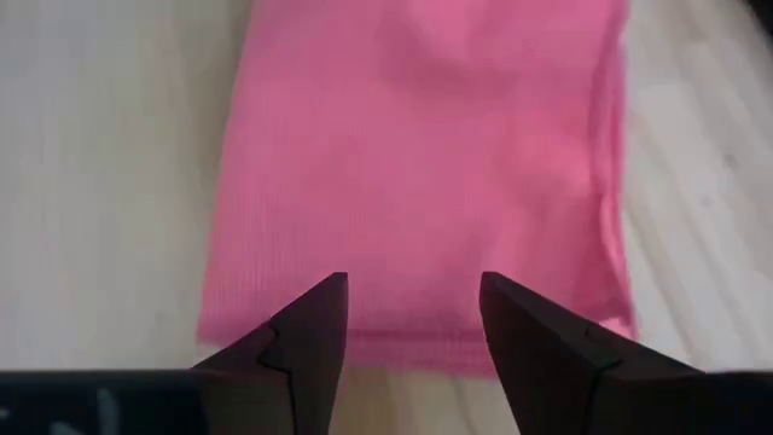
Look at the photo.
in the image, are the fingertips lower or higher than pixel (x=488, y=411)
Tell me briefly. The fingertips are higher in the image.
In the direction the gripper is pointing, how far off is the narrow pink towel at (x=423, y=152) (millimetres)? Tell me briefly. Approx. 58 millimetres.
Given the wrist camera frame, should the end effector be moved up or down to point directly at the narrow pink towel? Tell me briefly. Head up to aim at the narrow pink towel.
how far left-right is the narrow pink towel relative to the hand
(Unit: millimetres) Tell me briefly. Best guess: 5 millimetres right.
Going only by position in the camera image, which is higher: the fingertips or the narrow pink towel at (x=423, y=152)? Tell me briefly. In the camera image, the narrow pink towel at (x=423, y=152) appears higher than the fingertips.
